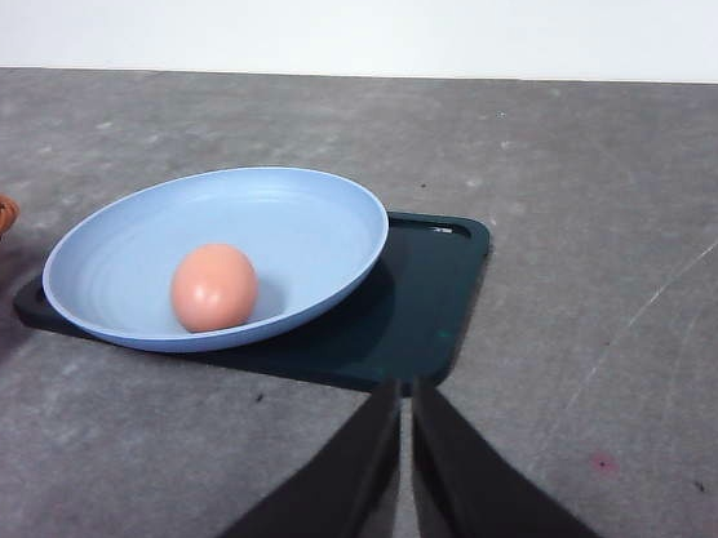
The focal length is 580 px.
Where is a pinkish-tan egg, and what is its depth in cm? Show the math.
Pixel: (213, 292)
Edge pixels: (171, 288), (257, 288)
Size in pixels = 257 - 171 = 86 px
Actual size ≈ 4.3 cm
Distance = focal length · actual size / size in pixels = 580 · 4.3 / 86 = 29.0 cm
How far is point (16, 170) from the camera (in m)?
0.537
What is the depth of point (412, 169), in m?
0.501
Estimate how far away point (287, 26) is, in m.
0.728
